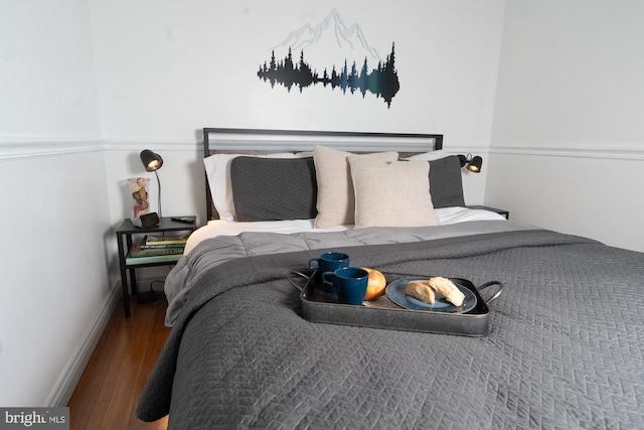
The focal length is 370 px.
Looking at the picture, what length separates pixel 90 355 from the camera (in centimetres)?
178

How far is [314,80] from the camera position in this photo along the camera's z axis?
2.50 m

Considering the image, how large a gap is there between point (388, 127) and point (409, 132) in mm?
173

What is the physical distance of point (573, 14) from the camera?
2.34m

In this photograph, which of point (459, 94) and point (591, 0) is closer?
point (591, 0)

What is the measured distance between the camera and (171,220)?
2.28 m

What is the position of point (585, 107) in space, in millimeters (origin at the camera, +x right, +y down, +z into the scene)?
(1618, -662, 2281)

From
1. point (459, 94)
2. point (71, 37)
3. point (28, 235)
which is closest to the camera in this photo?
point (28, 235)

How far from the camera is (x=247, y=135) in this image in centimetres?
243

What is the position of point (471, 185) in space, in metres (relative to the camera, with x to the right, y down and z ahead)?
(1.24, -0.24, 3.09)

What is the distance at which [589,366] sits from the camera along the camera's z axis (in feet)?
2.35

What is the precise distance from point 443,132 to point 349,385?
8.51 ft

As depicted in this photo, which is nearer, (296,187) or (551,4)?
(296,187)

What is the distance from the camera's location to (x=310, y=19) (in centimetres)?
241

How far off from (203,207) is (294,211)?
0.74 metres

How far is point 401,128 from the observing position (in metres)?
2.76

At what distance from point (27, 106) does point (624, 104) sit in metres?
2.83

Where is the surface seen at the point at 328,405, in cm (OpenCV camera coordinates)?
(1, 31, 60)

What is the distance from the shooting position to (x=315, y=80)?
8.21ft

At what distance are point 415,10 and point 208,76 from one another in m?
1.51

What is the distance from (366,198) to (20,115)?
4.70 feet

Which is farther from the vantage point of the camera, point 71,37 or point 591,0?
point 591,0

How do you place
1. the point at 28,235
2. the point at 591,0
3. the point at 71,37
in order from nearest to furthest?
the point at 28,235 < the point at 71,37 < the point at 591,0
